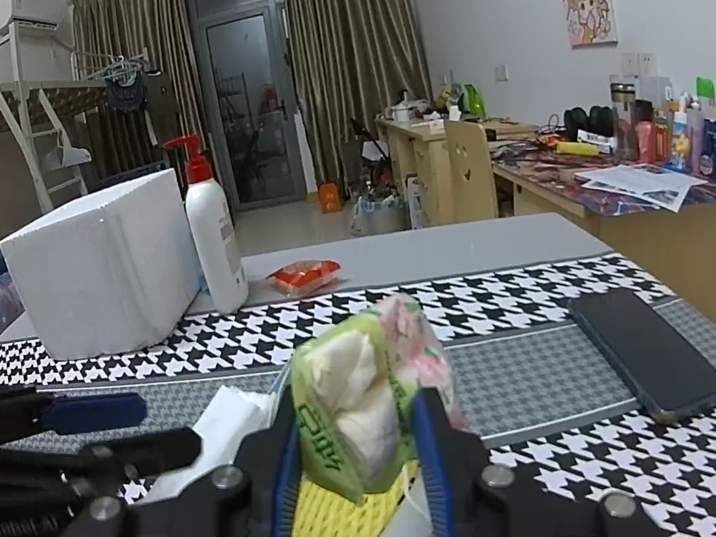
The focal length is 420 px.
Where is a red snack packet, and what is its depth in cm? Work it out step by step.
Location: (306, 275)
Edge pixels: (275, 288), (339, 265)
Apparent size = sqrt((339 - 275)^2 + (288 - 265)^2) = 68 px
True size ≈ 7.8 cm
Distance from the camera = focal length * true size / apparent size = 420 * 7.8 / 68 = 48.2 cm
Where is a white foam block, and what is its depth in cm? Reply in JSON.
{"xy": [104, 269], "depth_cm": 34.7}
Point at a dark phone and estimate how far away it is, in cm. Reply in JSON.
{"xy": [648, 354], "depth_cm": 25.7}
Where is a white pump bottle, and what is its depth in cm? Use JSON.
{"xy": [214, 242], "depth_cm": 41.2}
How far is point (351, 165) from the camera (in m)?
3.443
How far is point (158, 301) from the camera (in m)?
0.401
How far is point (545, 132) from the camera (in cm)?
134.6
